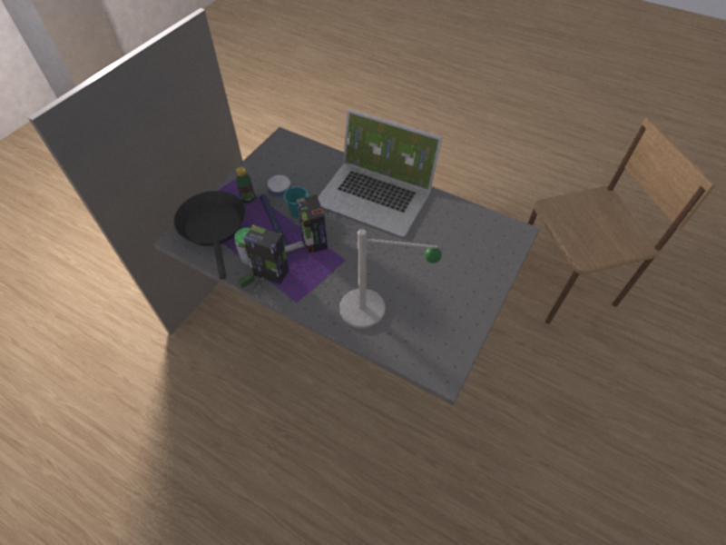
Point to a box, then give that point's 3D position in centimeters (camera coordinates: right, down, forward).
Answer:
(312, 223), at (-15.5, -14.9, 152.1)

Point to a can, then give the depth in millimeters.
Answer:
(278, 185), 1771 millimeters

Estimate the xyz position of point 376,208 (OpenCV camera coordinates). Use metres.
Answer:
(0.046, -0.225, 1.736)

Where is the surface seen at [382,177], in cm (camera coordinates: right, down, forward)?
(7.2, -35.1, 182.9)

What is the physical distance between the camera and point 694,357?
2.36 m

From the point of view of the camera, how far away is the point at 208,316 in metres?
2.49

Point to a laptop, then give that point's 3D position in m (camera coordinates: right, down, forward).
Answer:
(382, 173), at (0.072, -0.363, 1.824)

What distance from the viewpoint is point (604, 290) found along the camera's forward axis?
258.6 centimetres

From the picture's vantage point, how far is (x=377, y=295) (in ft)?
4.98

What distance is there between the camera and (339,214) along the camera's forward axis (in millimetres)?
1729

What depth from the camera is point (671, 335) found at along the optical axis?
2.43m

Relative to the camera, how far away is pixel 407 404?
7.283 feet

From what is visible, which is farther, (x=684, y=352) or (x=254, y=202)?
(x=684, y=352)

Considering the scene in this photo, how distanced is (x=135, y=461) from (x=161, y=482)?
0.496ft

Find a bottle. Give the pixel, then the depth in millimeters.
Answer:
(244, 185), 1696 millimeters

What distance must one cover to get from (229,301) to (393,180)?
118.6 centimetres

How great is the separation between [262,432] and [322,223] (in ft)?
3.57

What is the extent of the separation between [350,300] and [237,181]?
587 mm

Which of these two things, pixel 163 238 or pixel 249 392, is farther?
pixel 249 392

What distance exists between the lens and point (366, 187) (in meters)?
1.80

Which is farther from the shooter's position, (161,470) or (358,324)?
(161,470)
